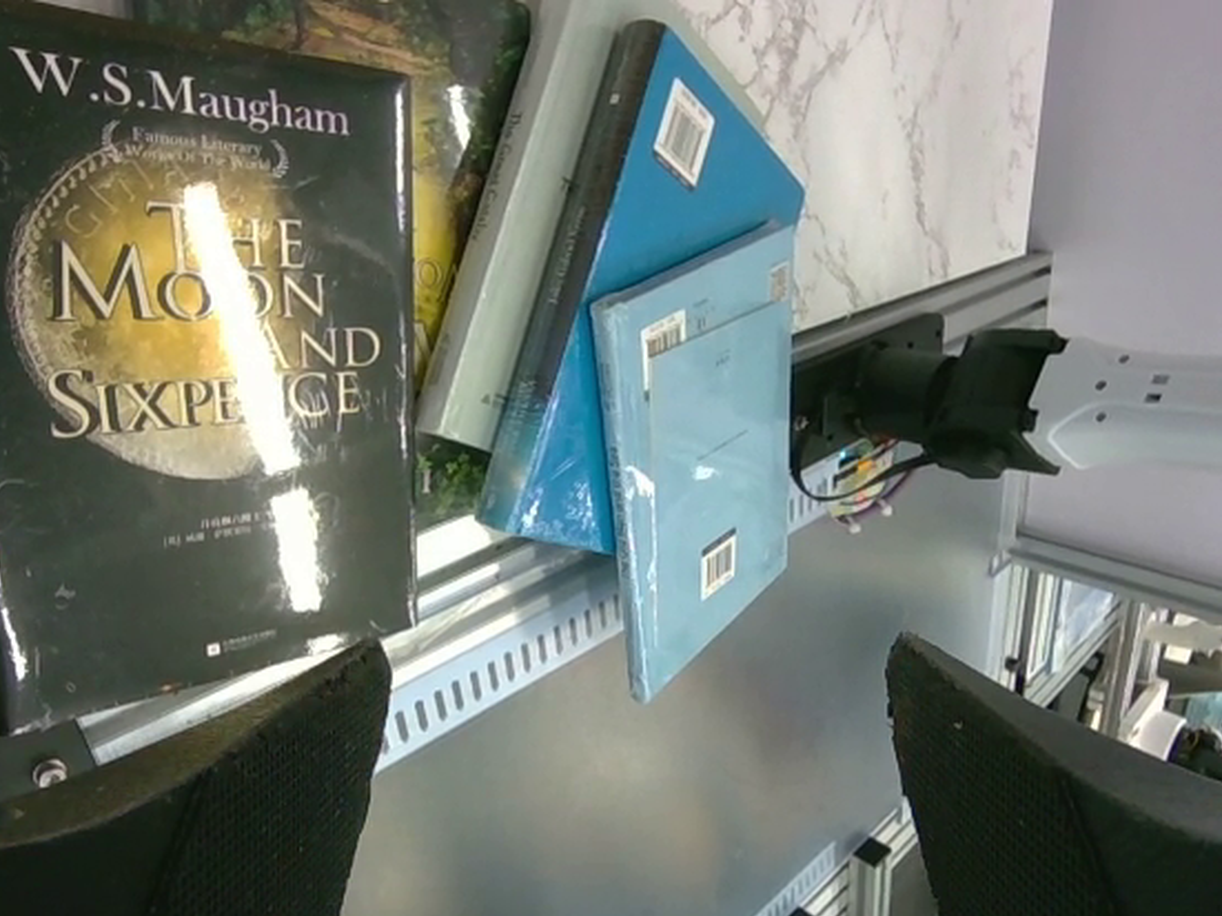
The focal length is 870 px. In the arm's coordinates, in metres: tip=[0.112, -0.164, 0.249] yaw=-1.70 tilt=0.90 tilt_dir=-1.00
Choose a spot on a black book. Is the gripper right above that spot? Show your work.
Black book: pixel (167, 216)
Spot straight below the gripper: (203, 437)
Offset right in the image ~ 0.001 m
Offset up in the image ~ 0.071 m
Image right, in the arm's axes = (cos(yaw), sin(yaw)) = (cos(-1.70), sin(-1.70)) = (-0.129, -0.992)
Image up, in the arm's axes = (-sin(yaw), cos(yaw)) = (0.992, -0.129)
Move = offset right * image right + offset up * image up = 0.001 * (-0.129, -0.992) + 0.071 * (0.992, -0.129) = (0.070, -0.010) m
Goal = tip + move = (0.112, -0.164) + (0.070, -0.010) = (0.182, -0.174) m
Distance to move = sqrt(0.070**2 + (-0.010)**2) = 0.071 m
Lined up (within 0.02 m)? 0.071 >= 0.02, so no
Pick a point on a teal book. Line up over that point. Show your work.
Teal book: pixel (695, 342)
Spot straight below the gripper: (203, 437)
Offset right in the image ~ 0.208 m
Offset up in the image ~ 0.013 m
Image right, in the arm's axes = (cos(yaw), sin(yaw)) = (cos(-1.70), sin(-1.70)) = (-0.129, -0.992)
Image up, in the arm's axes = (-sin(yaw), cos(yaw)) = (0.992, -0.129)
Move = offset right * image right + offset up * image up = 0.208 * (-0.129, -0.992) + 0.013 * (0.992, -0.129) = (-0.014, -0.208) m
Goal = tip + move = (0.112, -0.164) + (-0.014, -0.208) = (0.098, -0.372) m
Distance to move = sqrt((-0.014)**2 + (-0.208)**2) = 0.208 m
Lined up to begin with (within 0.02 m)? 0.208 >= 0.02, so no
